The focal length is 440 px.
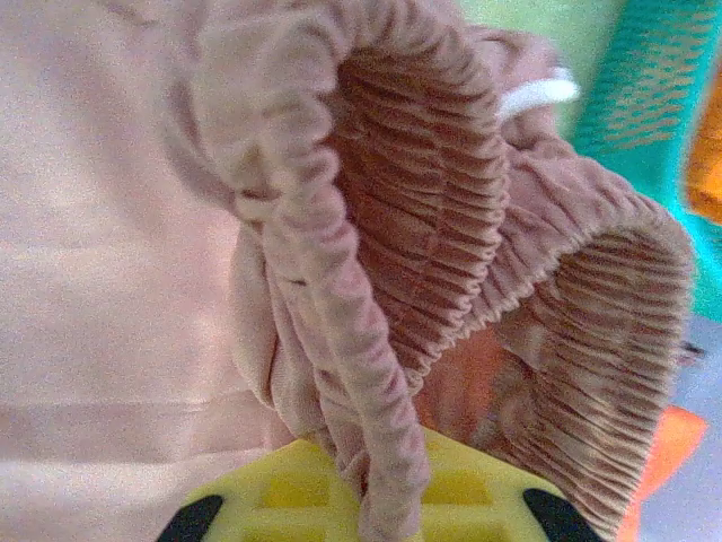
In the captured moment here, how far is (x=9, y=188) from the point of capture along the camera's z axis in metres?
0.178

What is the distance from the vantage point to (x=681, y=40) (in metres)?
0.305

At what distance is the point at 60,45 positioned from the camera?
18.1cm

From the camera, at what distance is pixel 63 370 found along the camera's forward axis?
19.6 cm

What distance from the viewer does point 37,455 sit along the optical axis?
194 mm

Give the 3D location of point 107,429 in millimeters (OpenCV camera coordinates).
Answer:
(-123, 76, 209)

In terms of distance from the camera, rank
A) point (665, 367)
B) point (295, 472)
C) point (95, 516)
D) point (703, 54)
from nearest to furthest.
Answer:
point (295, 472) → point (665, 367) → point (95, 516) → point (703, 54)

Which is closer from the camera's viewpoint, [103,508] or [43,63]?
[43,63]

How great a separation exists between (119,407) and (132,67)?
0.521 feet

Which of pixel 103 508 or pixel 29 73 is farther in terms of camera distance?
pixel 103 508

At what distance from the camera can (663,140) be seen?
0.278 metres

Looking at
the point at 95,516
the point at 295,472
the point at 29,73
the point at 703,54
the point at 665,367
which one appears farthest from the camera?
the point at 703,54

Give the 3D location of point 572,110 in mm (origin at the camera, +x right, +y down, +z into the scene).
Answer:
(178, -138, 373)

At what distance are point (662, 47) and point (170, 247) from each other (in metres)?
0.367

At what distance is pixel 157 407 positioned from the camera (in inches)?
8.67

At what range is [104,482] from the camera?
21.0 cm

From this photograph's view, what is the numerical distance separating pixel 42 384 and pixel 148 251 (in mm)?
73

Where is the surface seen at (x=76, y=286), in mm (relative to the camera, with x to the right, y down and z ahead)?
(-129, 7, 195)

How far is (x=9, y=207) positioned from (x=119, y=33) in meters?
0.088

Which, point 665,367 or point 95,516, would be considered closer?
point 665,367

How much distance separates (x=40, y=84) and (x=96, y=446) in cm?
16.3

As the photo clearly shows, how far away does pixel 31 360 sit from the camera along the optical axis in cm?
18.9

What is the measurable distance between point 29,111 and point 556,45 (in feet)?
1.183
